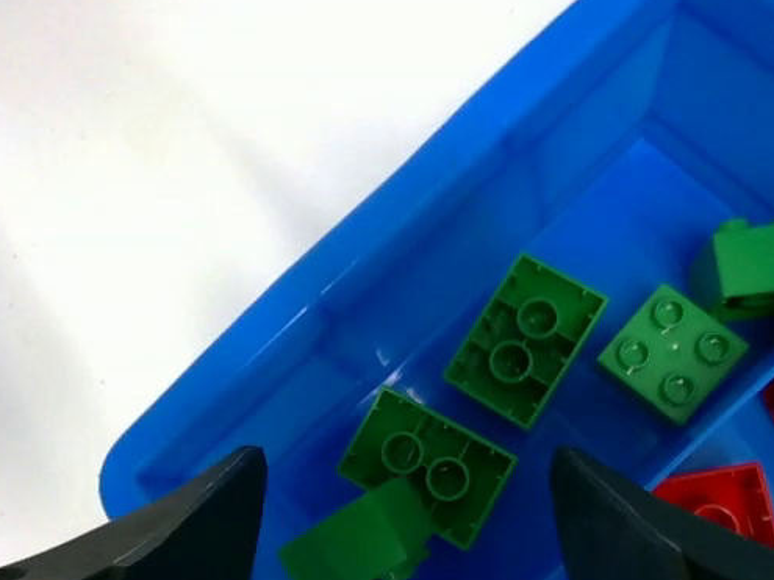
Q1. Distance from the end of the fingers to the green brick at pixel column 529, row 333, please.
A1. Roughly 0.064 meters.

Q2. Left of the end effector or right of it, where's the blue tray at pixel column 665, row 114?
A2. Right.

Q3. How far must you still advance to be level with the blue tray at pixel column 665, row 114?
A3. Roughly 0.108 meters.

